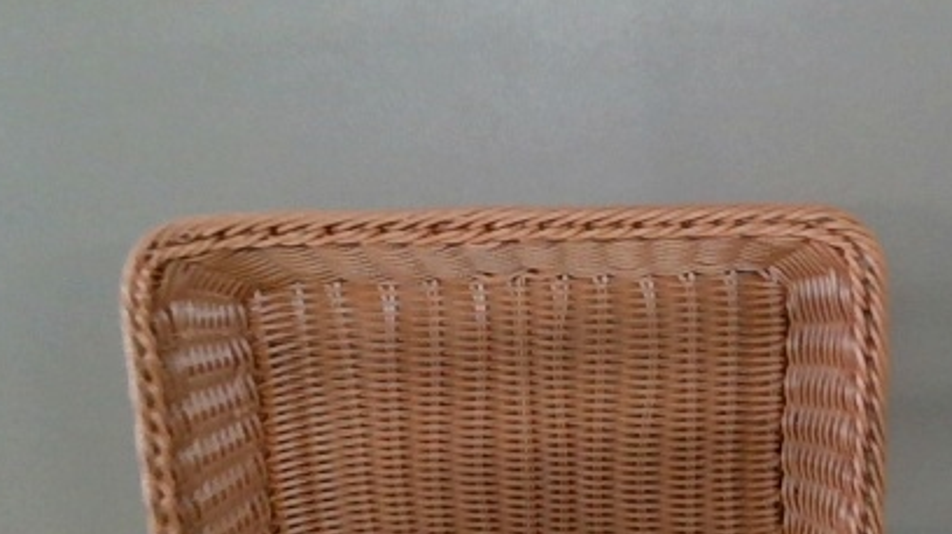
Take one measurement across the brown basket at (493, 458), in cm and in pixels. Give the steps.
Actual size ≈ 34.3 cm
Opposite edges: (143, 465), (880, 453)
Size in the image = √((880 − 143)² + (465 − 453)²) = 737 px
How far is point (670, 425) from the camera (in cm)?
47.5
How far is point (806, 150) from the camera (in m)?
0.456
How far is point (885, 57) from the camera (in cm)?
44.8
